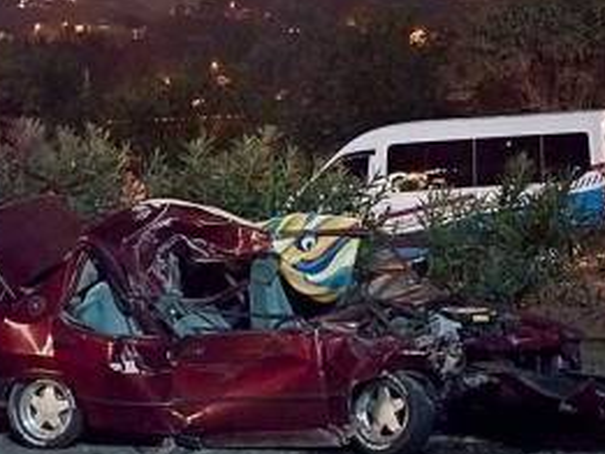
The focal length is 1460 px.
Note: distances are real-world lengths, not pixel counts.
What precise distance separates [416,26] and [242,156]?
35.1 meters

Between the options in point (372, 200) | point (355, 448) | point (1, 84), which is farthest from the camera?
point (1, 84)

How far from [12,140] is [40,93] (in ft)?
133

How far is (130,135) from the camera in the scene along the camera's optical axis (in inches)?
1675

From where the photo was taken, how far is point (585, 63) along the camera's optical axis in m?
38.2

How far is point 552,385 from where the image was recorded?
8.47 meters

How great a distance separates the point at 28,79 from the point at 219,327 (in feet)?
142

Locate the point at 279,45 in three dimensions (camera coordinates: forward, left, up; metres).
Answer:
(69.34, 1.11, 8.63)

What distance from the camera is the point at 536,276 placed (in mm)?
12652

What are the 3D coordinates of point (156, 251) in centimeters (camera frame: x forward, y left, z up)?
(933, 94, -16)

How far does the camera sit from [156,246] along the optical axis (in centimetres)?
933

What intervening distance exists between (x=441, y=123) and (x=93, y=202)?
12.5 m

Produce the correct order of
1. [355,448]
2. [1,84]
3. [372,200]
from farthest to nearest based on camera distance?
[1,84] > [372,200] > [355,448]

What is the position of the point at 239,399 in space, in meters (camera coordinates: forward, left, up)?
(8.71, 0.38, -1.04)

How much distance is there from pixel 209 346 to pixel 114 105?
3881 cm

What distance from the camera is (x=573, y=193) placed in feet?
42.3

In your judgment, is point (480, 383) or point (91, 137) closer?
point (480, 383)

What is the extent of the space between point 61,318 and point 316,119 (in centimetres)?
3394

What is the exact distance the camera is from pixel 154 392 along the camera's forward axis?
890 cm

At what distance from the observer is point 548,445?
9098 millimetres

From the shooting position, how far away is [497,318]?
919 cm

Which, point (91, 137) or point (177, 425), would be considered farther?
point (91, 137)

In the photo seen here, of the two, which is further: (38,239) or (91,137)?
(91,137)
